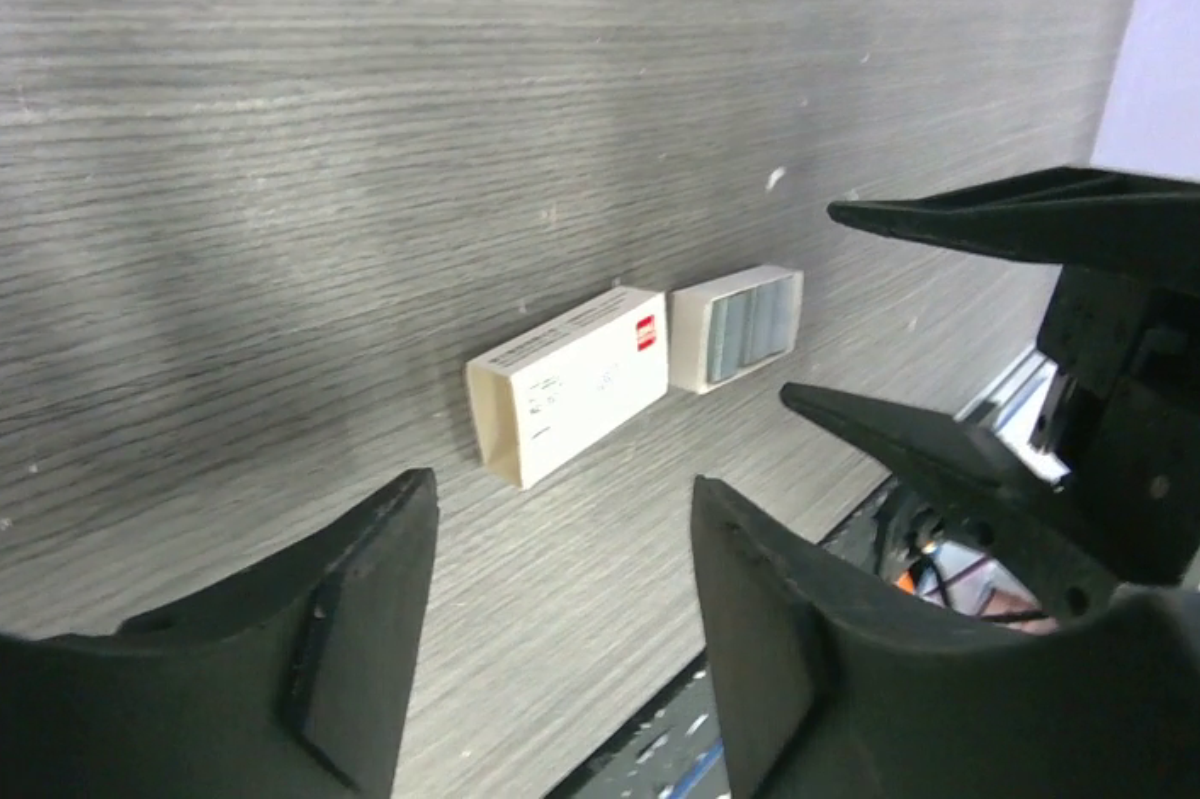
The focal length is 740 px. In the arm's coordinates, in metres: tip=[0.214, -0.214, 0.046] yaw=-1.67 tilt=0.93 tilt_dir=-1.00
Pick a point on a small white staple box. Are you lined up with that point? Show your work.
Small white staple box: pixel (575, 374)
Going straight down, the gripper lands at: (449, 436)
Error right in the picture ≈ 0.025 m
Error up in the picture ≈ 0.014 m
Picture right, in the arm's axes = (cos(yaw), sin(yaw)) = (cos(-1.67), sin(-1.67)) = (-0.099, -0.995)
Picture up, in the arm's axes = (-sin(yaw), cos(yaw)) = (0.995, -0.099)
Move = error right * picture right + error up * picture up = 0.025 * (-0.099, -0.995) + 0.014 * (0.995, -0.099) = (0.011, -0.026) m
Target = tip + move = (0.214, -0.214) + (0.011, -0.026) = (0.225, -0.240) m
Length of the move = sqrt(0.011^2 + (-0.026)^2) = 0.028 m
Lined up (within 0.02 m)? 0.028 >= 0.02, so no
